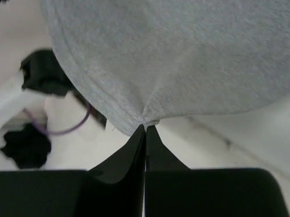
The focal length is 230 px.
Q1. I'd like the distance from the camera to the point at <41, 55>. Round it. Say it as you would aloud.
A1. seventeen inches

Q2. closer to camera: the point at <10, 66> or the cloth at pixel <200, 33>?
A2. the cloth at pixel <200, 33>

Q3. what depth is the point at <43, 85> at
Round it. Say it as you would aloud.
A3. seventeen inches

Q4. How far does the point at <194, 40> lie from the point of view of this shot? Round it. Say it as you would aloud.
A4. eleven inches

Q5. Pick the nearer of the point at <94, 183> and the point at <273, 85>.
A5. the point at <94, 183>

Q6. Between the cloth at pixel <200, 33> and the point at <43, 85>, how far is it? Round it. Say it as you would aloud.
A6. twelve inches

